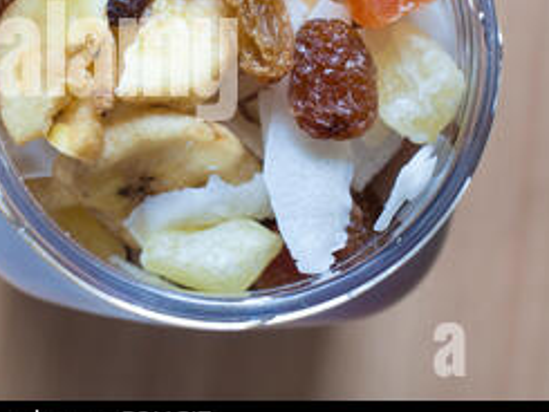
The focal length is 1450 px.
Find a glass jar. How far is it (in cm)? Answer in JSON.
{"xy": [117, 287], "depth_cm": 20.6}
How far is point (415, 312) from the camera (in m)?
0.273
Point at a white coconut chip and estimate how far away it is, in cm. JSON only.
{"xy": [305, 184], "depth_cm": 20.5}
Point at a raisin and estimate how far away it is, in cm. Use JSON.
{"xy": [256, 19], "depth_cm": 20.7}
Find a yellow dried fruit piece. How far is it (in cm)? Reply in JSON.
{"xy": [153, 157], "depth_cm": 20.7}
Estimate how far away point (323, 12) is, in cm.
21.4
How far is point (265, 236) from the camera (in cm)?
20.6
